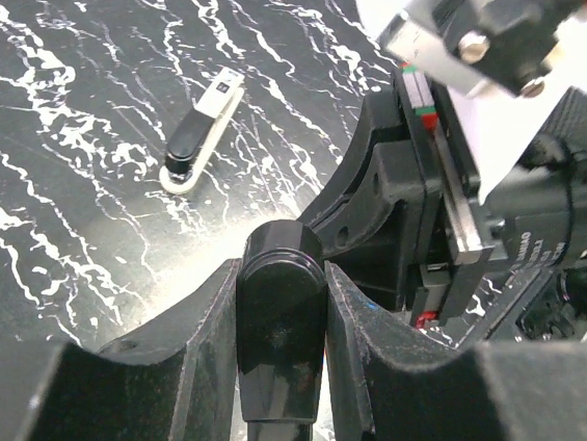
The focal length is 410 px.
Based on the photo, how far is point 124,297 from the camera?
37.2 cm

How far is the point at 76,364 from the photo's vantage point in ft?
0.126

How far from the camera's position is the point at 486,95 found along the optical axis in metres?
0.107

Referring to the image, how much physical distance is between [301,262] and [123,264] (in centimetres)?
31.3

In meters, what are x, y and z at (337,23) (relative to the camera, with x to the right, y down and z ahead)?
(0.061, -0.273, 0.563)

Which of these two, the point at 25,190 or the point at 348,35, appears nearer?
the point at 25,190

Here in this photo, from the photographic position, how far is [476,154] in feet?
0.395

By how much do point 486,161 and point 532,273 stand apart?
46.1 centimetres

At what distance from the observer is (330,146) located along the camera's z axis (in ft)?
1.606

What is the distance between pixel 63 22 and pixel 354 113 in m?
0.356

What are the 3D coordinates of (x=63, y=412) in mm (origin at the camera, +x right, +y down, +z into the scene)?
(-21, 17, 36)

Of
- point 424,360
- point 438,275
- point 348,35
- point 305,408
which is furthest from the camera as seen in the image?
point 348,35

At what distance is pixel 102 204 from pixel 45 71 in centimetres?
16.7

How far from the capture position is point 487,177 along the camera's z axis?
0.120 m

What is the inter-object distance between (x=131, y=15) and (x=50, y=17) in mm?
88

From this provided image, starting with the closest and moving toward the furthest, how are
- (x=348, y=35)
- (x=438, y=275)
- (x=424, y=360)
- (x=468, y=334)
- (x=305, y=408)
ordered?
(x=424, y=360) < (x=305, y=408) < (x=438, y=275) < (x=468, y=334) < (x=348, y=35)

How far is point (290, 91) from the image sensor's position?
0.502 meters

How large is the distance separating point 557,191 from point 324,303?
9.3 cm

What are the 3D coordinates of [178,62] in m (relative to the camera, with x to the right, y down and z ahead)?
(-0.136, -0.185, 0.475)

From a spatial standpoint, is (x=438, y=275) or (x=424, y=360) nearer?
(x=424, y=360)

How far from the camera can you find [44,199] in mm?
383

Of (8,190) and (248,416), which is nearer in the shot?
(248,416)

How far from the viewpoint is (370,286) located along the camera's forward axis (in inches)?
7.13
